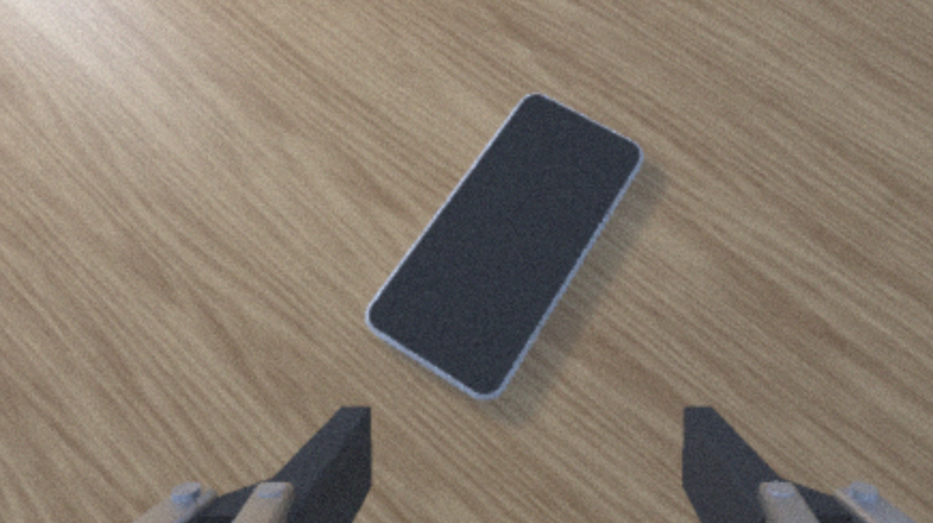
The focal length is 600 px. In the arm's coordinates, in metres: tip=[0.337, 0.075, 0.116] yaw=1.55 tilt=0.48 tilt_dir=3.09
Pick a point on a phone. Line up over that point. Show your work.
Phone: at (505, 245)
Where the gripper would land: (523, 459)
Offset right in the picture ≈ -0.010 m
Offset up in the picture ≈ 0.097 m
Picture right, in the arm's axes = (cos(yaw), sin(yaw)) = (cos(1.55), sin(1.55)) = (0.021, 1.000)
Picture up, in the arm's axes = (-sin(yaw), cos(yaw)) = (-1.000, 0.021)
Move = offset right * picture right + offset up * picture up = -0.010 * (0.021, 1.000) + 0.097 * (-1.000, 0.021) = (-0.097, -0.008) m
Goal = tip + move = (0.337, 0.075) + (-0.097, -0.008) = (0.240, 0.067) m
Distance to move = sqrt((-0.097)^2 + (-0.008)^2) = 0.097 m
Lined up before moving (within 0.02 m)? 0.097 >= 0.02, so no
